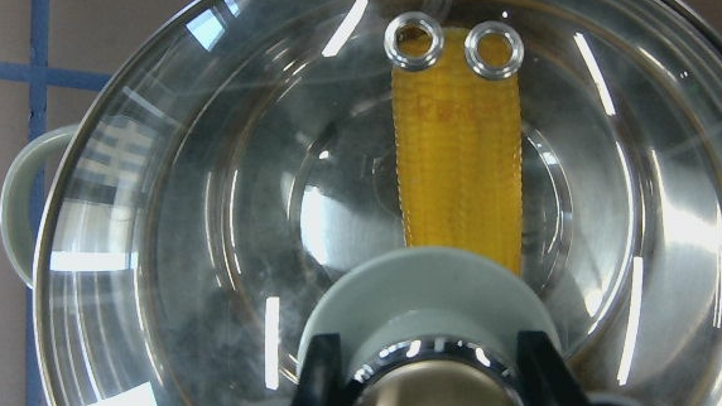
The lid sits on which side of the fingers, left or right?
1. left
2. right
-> 1
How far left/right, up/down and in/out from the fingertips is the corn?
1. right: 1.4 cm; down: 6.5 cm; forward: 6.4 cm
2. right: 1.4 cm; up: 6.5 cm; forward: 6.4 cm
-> 2
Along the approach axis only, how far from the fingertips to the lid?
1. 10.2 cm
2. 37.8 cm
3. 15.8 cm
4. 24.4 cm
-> 1
